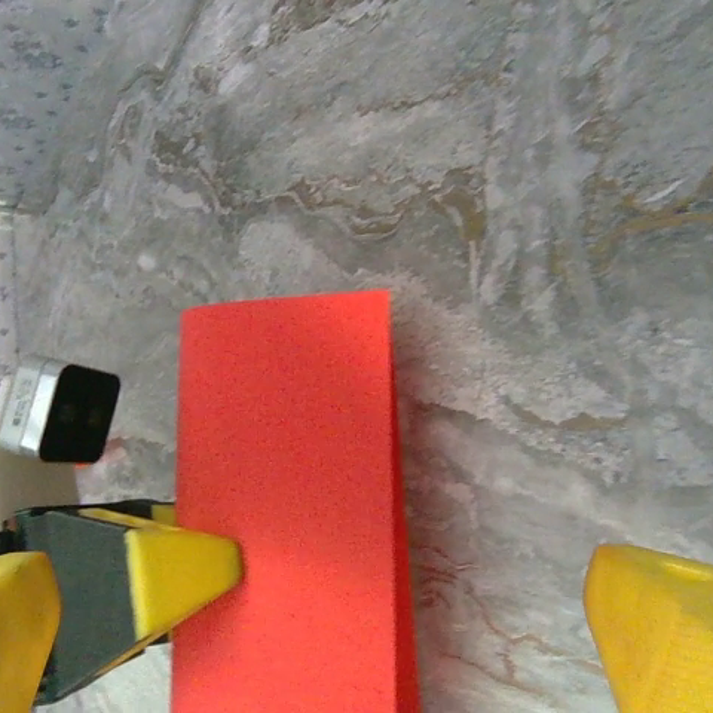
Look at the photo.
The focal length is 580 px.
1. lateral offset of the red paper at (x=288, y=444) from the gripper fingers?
0.010 m left
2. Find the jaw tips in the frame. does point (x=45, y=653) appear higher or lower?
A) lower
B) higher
A
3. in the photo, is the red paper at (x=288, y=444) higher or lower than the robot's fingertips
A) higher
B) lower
A
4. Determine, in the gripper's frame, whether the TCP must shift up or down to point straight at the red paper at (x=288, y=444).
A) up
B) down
B
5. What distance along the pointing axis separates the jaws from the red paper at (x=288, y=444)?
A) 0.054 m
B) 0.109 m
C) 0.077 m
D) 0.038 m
B
